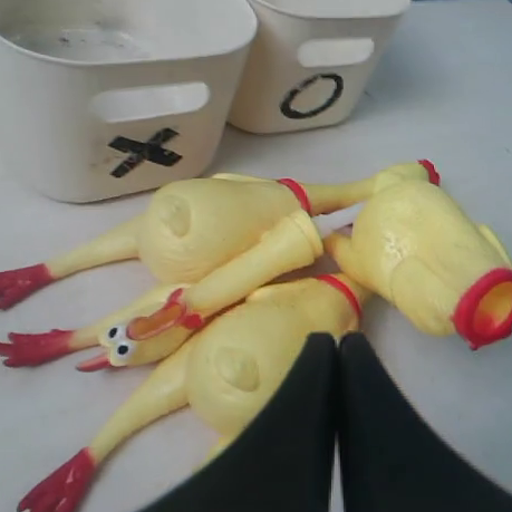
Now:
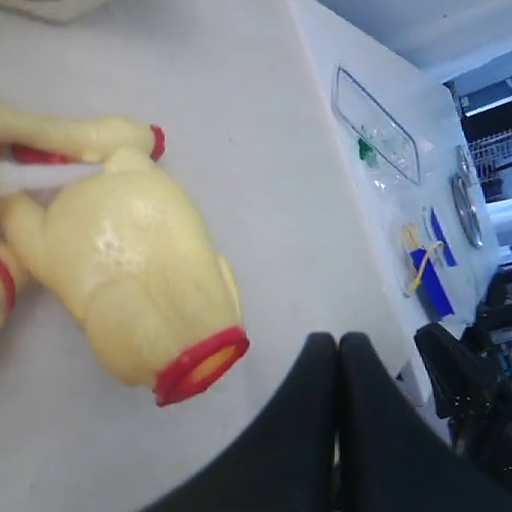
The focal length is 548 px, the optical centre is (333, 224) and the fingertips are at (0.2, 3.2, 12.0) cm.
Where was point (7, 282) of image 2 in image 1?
[348, 295]
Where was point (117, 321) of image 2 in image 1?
[412, 290]
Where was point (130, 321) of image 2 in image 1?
[419, 287]
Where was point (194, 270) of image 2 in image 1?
[452, 235]
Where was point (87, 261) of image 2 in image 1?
[380, 257]
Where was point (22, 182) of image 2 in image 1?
[332, 225]
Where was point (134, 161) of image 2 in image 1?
[389, 179]
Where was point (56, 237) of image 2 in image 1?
[360, 250]
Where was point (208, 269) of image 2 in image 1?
[463, 231]
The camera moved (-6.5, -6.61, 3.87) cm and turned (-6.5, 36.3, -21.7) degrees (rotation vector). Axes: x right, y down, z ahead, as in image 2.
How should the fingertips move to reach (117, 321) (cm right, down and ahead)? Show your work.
In image 1: (412, 290)
Lens distortion: small
Without the rotation = (412, 290) rotated by (6.5, -36.3, 21.7) degrees = (27, 186)
Shift in y = 186 − 321 = -135 px
Pixels from centre = 186 − 224 = -38 px
Depth = (focal length × move down − pixels from centre × move ahead) ÷ shift = (548 × (-6.61) − (-38) × 3.87) ÷ (-135) = (-3622.28 − (-147.06)) ÷ (-135) = -3475.22 ÷ (-135) = 25.7 cm
Right of the camera = (x − centre x) × depth ÷ focal length = (117 − 333) × 25.7 ÷ 548 = -10.1 cm
Down from the camera = (y − centre y) × depth ÷ focal length = (321 − 224) × 25.7 ÷ 548 = 4.5 cm
Offset = (right, down, depth) − fingertips = (-10.1, 4.5, 25.7) − (0.2, 3.2, 12.0) = (-10.3, 1.3, 13.7) cm
If I closed now, would that point be between the fingertips? no
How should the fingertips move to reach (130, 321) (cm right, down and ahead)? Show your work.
In image 1: (419, 287)
Lens distortion: small
Without the rotation = (419, 287) rotated by (6.5, -36.3, 21.7) degrees = (37, 186)
Shift in y = 186 − 321 = -135 px
Pixels from centre = 186 − 224 = -38 px
Depth = (focal length × move down − pixels from centre × move ahead) ÷ shift = (548 × (-6.61) − (-38) × 3.87) ÷ (-135) = (-3622.28 − (-147.06)) ÷ (-135) = -3475.22 ÷ (-135) = 25.7 cm
Right of the camera = (x − centre x) × depth ÷ focal length = (130 − 333) × 25.7 ÷ 548 = -9.5 cm
Down from the camera = (y − centre y) × depth ÷ focal length = (321 − 224) × 25.7 ÷ 548 = 4.5 cm
Offset = (right, down, depth) − fingertips = (-9.5, 4.5, 25.7) − (0.2, 3.2, 12.0) = (-9.7, 1.3, 13.7) cm
If I closed now, would that point be between the fingertips? no
